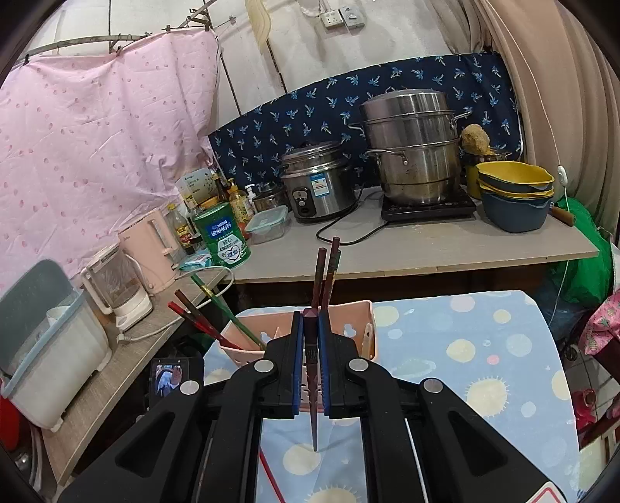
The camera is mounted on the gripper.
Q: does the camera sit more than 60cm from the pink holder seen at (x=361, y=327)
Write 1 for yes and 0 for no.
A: 0
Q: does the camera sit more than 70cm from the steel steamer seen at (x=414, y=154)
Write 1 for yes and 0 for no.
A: 0
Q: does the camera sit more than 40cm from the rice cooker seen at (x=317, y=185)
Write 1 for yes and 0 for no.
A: 1
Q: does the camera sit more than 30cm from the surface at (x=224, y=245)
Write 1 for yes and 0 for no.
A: 1
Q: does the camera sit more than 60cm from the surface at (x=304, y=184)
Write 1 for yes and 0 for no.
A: 1
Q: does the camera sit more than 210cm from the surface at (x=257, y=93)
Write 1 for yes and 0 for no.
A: 0
